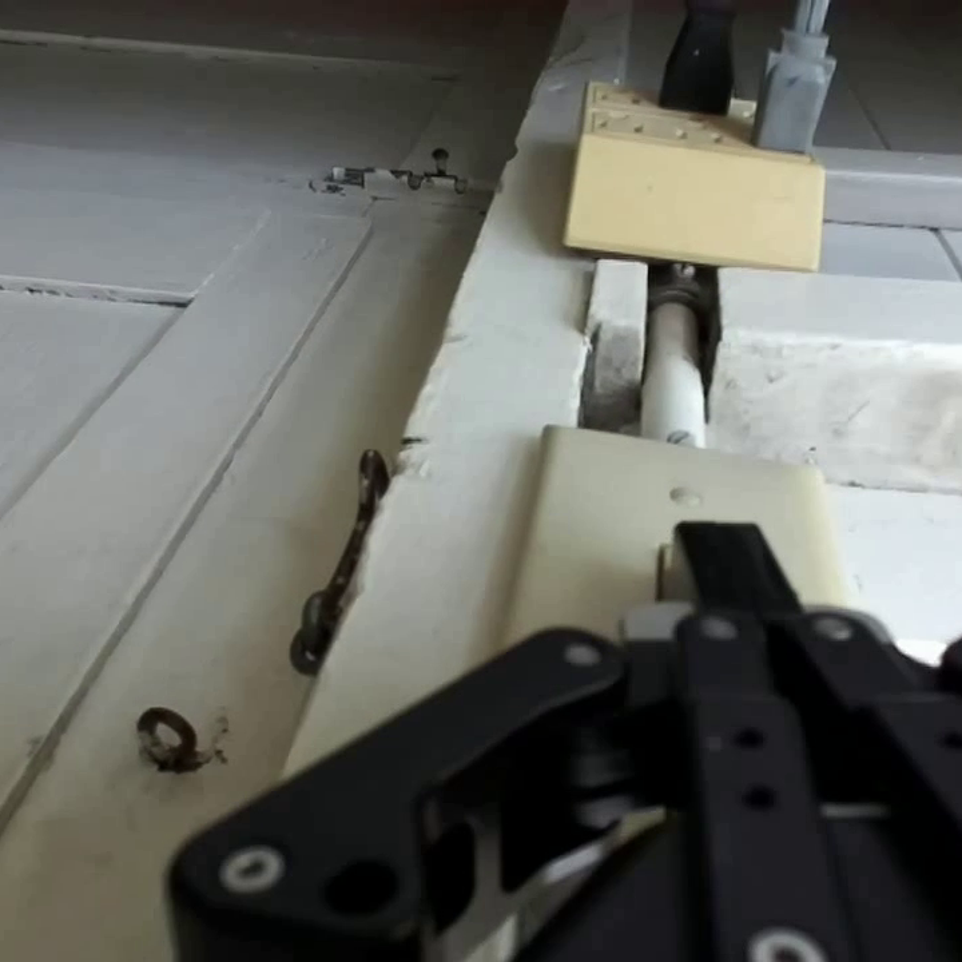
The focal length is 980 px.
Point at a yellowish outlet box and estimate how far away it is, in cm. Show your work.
Position in the image: (696, 198)
Endpoints: (576, 164), (824, 195)
Apparent size = sqrt((824 - 576)**2 + (195 - 164)**2) = 250 px
True size ~ 8.4 cm
Distance = focal length * true size / apparent size = 980 * 8.4 / 250 = 32.9 cm
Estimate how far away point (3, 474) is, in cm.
32.3
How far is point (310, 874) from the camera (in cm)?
8.5
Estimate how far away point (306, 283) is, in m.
0.446
